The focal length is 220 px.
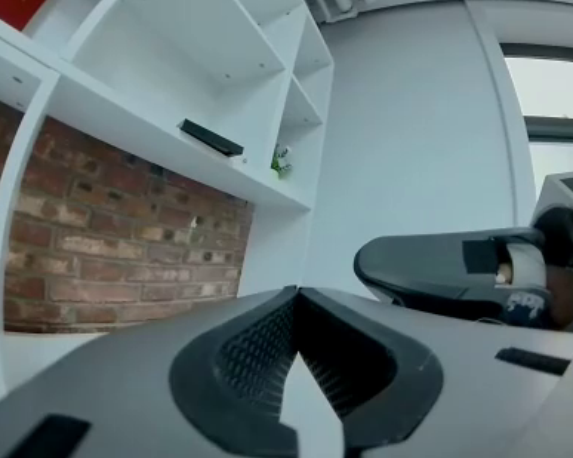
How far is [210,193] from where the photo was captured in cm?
77.9

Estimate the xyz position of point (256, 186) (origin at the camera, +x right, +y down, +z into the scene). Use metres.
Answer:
(-0.079, -0.112, 0.579)

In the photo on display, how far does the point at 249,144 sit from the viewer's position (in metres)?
0.539

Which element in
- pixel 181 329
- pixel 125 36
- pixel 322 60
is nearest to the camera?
pixel 181 329

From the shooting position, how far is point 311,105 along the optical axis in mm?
685

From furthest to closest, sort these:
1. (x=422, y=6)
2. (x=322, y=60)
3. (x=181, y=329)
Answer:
(x=422, y=6) → (x=322, y=60) → (x=181, y=329)

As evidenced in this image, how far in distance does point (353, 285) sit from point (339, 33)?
171.7 cm

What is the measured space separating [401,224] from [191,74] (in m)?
0.994

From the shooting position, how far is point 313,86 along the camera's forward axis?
32.93 inches

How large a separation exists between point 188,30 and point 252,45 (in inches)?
6.87

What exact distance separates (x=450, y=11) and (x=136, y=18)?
182.3 cm

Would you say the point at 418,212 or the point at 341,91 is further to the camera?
the point at 341,91

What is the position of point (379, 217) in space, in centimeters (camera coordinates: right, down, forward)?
(42.8, -4.6, 98.5)

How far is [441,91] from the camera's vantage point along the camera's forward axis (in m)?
0.873

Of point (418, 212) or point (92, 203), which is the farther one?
point (418, 212)

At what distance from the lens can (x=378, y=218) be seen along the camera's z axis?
0.989m

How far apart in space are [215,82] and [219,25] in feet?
0.757

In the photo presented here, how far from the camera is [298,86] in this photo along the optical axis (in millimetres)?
591

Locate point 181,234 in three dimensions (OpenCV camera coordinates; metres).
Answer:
(-0.343, 0.027, 0.706)

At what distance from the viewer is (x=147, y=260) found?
2.020 feet

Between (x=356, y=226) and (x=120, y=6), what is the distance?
45.61 inches

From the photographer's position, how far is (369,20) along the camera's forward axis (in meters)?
1.132
